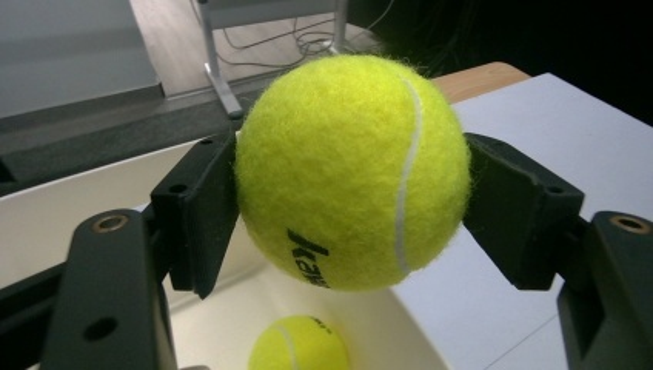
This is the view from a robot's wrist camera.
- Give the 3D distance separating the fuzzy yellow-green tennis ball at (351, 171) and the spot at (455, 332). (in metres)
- Somewhere around 0.261 metres.
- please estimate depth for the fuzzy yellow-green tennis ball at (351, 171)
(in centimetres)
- It's 7.9 centimetres away.
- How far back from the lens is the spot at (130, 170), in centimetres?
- Its depth is about 20.3 centimetres.
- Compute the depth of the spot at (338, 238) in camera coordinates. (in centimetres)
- Depth: 8.5 centimetres.
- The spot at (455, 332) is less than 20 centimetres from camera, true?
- nope
